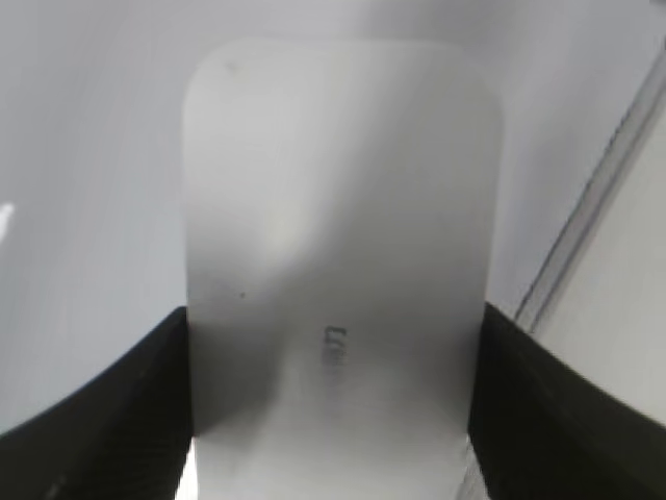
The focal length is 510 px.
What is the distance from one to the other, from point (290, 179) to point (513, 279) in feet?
0.78

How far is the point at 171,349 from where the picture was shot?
0.10 m

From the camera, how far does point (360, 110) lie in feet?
0.34

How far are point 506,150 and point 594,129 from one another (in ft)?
0.17

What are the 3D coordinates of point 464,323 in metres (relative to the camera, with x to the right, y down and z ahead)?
(0.027, 0.020, 0.108)

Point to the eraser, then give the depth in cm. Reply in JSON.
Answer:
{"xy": [338, 261], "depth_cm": 10.9}

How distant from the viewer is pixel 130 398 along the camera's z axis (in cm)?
7.9

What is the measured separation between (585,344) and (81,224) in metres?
0.32

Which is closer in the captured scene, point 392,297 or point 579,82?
point 392,297

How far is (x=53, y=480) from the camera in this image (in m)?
0.06

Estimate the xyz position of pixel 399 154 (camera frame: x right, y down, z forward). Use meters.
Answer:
(0.013, -0.016, 0.105)

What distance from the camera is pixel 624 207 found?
1.017 feet

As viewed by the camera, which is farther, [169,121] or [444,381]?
[169,121]

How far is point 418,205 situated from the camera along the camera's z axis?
4.21 inches

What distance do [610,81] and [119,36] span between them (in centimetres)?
29.3

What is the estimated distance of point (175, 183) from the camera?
0.32 metres

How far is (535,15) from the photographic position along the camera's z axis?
30.1 centimetres
